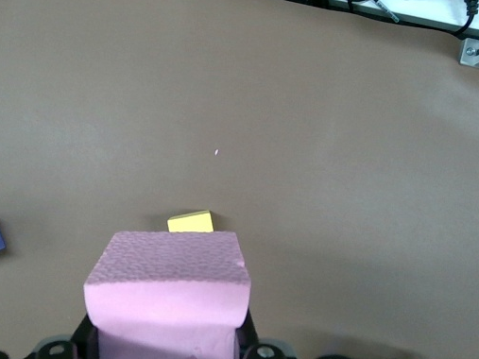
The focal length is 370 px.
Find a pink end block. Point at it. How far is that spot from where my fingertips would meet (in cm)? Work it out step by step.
Where the fingertips would meet: pixel (170, 330), depth ≈ 16.4 cm
Pink end block: pixel (166, 294), depth ≈ 13.0 cm
Ahead = object depth - fingertip depth = 13.0 - 16.4 = -3.4 cm
Right of the fingertips ≈ 0.1 cm
Down from the fingertips ≈ -2.6 cm
Distance = √(ahead² + right² + down²) = √((-3.4)² + 0.1² + (-2.6)²) = 4.3 cm
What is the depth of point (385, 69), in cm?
56.4
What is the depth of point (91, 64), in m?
0.574
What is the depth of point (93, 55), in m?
0.574
